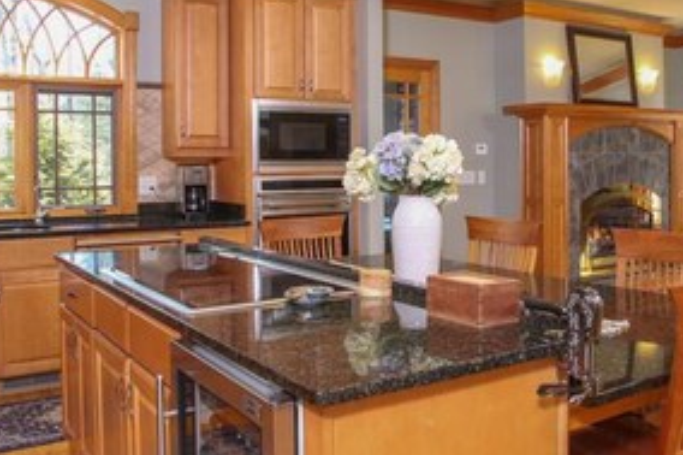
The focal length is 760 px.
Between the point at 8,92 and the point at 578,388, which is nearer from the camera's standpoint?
the point at 578,388

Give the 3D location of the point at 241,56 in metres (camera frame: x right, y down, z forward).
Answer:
(-0.61, -1.07, 4.72)

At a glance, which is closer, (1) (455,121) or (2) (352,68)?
(2) (352,68)

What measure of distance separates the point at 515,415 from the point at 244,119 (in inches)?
136

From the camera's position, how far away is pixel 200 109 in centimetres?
485

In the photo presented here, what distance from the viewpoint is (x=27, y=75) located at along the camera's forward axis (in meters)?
4.72

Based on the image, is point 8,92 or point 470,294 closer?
point 470,294

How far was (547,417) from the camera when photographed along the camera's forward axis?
1.63 m

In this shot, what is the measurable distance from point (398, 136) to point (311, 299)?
607 millimetres

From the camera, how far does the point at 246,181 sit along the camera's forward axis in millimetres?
4740

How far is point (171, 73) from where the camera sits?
489cm

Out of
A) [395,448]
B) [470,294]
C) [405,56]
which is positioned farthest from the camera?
[405,56]

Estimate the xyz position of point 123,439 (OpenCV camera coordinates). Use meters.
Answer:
(-0.65, 0.64, 2.41)

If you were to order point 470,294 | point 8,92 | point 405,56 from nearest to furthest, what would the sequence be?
point 470,294 < point 8,92 < point 405,56

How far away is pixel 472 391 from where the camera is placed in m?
1.52

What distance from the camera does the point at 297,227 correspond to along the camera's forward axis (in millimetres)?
3406

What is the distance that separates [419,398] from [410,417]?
39mm

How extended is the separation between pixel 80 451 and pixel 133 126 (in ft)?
8.04

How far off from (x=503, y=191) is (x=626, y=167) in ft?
4.13

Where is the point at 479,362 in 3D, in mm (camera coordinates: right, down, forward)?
(268, 256, 1468)

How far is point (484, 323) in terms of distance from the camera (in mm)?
1720

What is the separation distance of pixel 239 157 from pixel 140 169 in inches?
28.3

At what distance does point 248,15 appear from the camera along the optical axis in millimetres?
4650
